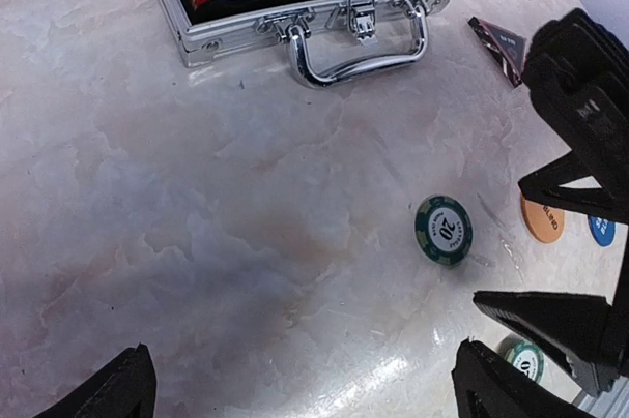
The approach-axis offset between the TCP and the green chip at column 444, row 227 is 104 mm.
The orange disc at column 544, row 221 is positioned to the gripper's right.
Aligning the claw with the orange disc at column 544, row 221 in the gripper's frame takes 175 mm right and 31 mm down.
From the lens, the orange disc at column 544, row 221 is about 221 mm away.
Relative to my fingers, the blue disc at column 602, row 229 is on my right.
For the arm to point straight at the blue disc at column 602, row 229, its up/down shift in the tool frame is 51 mm down.
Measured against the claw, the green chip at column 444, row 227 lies right.
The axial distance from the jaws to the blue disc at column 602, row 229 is 137 mm.
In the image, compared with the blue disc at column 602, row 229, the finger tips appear lower.
